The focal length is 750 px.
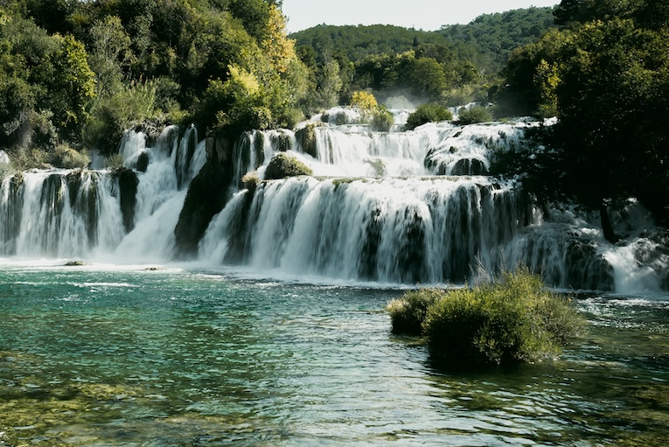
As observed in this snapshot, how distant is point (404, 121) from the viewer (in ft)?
188

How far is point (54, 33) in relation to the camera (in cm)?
5869

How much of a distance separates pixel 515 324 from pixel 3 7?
2402 inches

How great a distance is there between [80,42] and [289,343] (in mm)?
41174

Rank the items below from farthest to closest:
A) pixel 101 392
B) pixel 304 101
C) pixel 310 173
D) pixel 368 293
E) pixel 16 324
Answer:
pixel 304 101 → pixel 310 173 → pixel 368 293 → pixel 16 324 → pixel 101 392

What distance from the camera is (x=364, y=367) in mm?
12510

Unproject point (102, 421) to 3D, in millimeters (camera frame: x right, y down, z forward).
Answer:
(-2803, 2386, 9011)

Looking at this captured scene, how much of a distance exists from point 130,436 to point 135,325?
25.5ft

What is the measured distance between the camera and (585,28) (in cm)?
4648

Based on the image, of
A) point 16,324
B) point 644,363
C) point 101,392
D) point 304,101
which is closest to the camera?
point 101,392

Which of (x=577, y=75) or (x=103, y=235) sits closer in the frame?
(x=577, y=75)

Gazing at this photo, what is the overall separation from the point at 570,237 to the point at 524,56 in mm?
44041

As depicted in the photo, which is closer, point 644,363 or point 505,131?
point 644,363

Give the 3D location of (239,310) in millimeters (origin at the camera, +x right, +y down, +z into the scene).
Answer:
(-2402, 2149, 18845)

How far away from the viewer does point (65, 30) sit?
2319 inches

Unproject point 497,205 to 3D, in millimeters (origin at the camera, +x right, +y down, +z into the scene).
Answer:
(5236, -649, 25597)

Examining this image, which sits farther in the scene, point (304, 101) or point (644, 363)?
point (304, 101)

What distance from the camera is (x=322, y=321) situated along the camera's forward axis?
1721 cm

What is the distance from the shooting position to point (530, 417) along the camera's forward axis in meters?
9.94

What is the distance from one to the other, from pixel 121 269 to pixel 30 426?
21654 millimetres

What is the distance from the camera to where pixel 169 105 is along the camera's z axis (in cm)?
5360

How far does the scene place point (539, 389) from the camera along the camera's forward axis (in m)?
11.4

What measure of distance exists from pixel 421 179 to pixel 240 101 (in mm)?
14395
